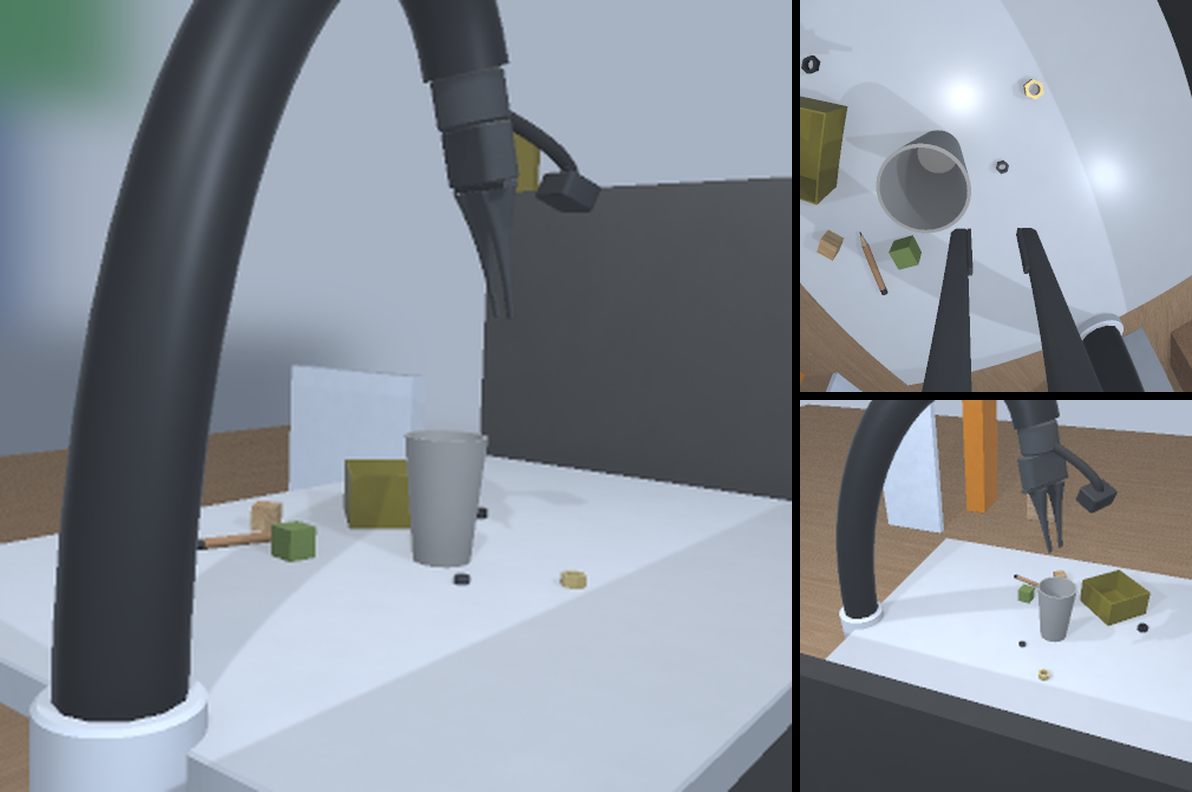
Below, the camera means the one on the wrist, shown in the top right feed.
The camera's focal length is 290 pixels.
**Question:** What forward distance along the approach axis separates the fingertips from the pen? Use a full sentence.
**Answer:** Measured along the approach axis, the fingertips are short of the pen by 6.5 in.

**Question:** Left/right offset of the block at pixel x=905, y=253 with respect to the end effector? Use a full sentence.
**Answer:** The lateral offset of the block at pixel x=905, y=253 from the gripper fingertips is 3.0 in left.

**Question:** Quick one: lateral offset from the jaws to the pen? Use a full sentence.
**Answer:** Relative to the jaws, the side-to-side position of the pen is 5.0 in left.

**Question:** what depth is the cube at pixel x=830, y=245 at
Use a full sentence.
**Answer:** From the lens, the cube at pixel x=830, y=245 is about 14.0 in away.

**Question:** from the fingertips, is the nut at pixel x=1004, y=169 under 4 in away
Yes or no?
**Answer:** No.

